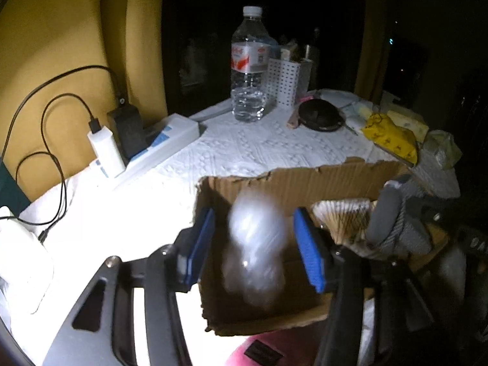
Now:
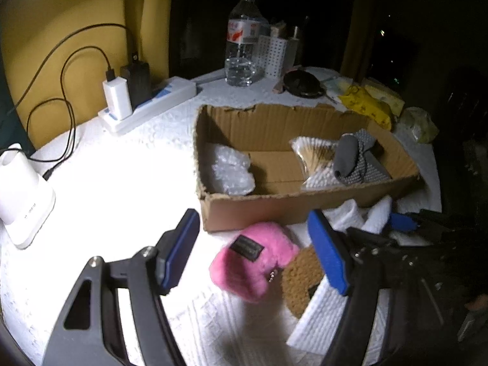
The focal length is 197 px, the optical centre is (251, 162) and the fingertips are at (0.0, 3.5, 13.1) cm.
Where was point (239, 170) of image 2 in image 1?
[255, 264]
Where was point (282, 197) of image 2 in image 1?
[308, 324]
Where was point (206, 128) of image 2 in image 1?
[210, 201]
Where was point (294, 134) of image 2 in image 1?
[317, 197]
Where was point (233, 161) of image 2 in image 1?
[245, 254]
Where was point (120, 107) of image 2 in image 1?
[111, 163]
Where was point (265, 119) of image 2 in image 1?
[283, 185]
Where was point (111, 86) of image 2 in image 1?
[96, 141]
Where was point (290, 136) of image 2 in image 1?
[312, 200]
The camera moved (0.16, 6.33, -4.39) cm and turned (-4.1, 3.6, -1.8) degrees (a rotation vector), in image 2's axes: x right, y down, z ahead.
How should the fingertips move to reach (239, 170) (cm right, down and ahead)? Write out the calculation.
In image 1: (255, 264)
Lens distortion: too large to triangulate
Estimated depth ≈ 18.3 cm
Right of the camera = (x - centre x) · depth / focal length = (239 - 251) · 18.3 / 197 = -1.1 cm
Down from the camera = (y - centre y) · depth / focal length = (170 - 162) · 18.3 / 197 = 0.7 cm
From the fingertips = (right, down, depth) - fingertips = (-1.1, 0.7, 18.3) - (0.0, 3.5, 13.1) = (-1.1, -2.8, 5.2) cm
Between the fingers? no
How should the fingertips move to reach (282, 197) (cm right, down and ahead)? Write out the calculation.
In image 1: (308, 324)
Lens distortion: too large to triangulate
Estimated depth ≈ 13.5 cm
Right of the camera = (x - centre x) · depth / focal length = (282 - 251) · 13.5 / 197 = 2.1 cm
Down from the camera = (y - centre y) · depth / focal length = (197 - 162) · 13.5 / 197 = 2.4 cm
From the fingertips = (right, down, depth) - fingertips = (2.1, 2.4, 13.5) - (0.0, 3.5, 13.1) = (2.1, -1.1, 0.4) cm
Between the fingers? maybe
